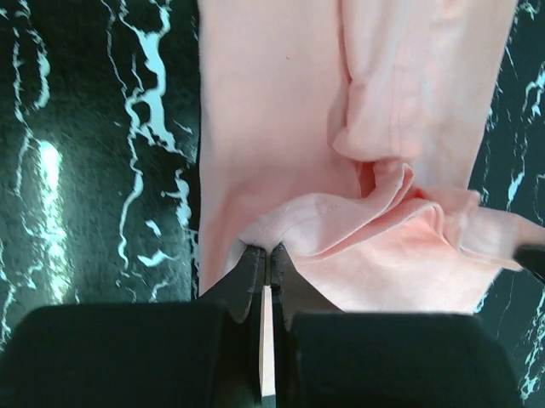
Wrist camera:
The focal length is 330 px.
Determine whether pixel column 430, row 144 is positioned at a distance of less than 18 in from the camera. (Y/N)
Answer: Y
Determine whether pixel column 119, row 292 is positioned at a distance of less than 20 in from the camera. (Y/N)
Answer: Y
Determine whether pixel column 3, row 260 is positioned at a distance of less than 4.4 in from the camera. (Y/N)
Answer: N
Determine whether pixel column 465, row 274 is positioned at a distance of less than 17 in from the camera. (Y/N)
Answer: Y
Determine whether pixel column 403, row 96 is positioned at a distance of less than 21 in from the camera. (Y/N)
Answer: Y
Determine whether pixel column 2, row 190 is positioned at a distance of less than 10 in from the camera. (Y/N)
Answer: Y
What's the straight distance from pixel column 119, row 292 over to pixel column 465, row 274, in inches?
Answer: 9.4 in
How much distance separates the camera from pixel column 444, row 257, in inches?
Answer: 9.1 in
